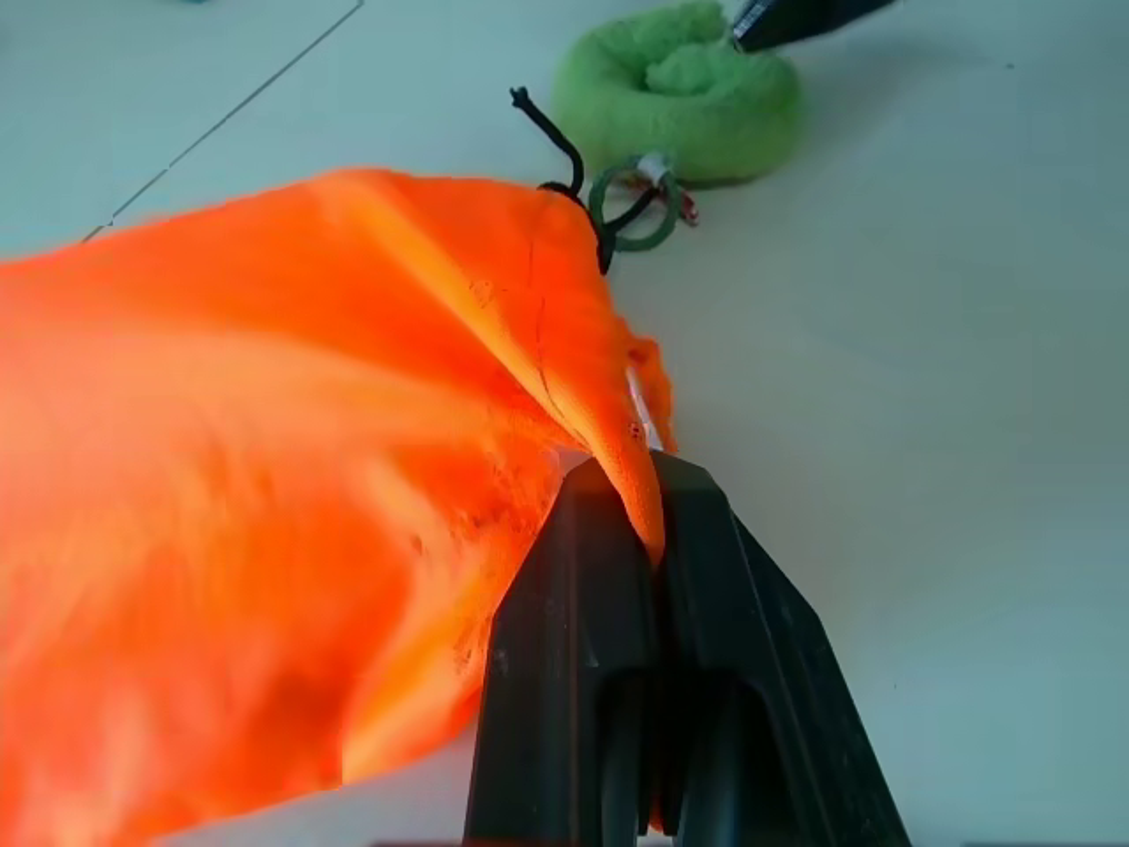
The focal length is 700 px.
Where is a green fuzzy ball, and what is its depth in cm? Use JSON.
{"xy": [653, 80], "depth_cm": 20.1}
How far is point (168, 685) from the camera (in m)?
0.13
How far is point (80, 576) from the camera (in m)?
0.14
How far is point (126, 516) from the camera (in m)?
0.14
